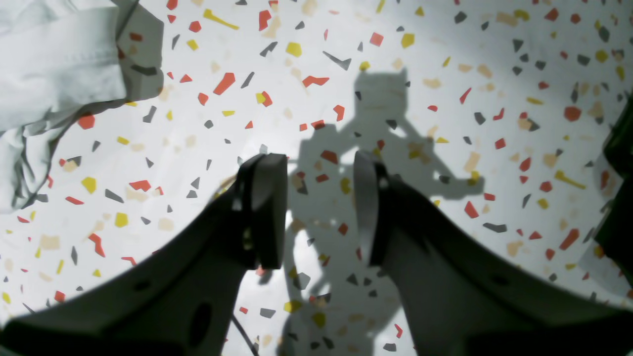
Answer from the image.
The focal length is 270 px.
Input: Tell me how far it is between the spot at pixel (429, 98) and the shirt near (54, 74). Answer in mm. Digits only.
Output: 299
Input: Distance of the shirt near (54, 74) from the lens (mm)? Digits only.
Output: 211
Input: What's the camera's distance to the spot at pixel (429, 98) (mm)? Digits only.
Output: 218
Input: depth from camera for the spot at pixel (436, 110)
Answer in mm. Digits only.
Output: 219
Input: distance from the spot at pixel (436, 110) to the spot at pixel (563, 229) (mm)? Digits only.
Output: 145
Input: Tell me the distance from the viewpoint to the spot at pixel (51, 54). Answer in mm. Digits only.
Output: 210
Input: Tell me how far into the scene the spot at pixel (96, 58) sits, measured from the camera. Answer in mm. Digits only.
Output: 211
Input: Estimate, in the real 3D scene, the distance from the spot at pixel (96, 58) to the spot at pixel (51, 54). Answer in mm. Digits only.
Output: 36
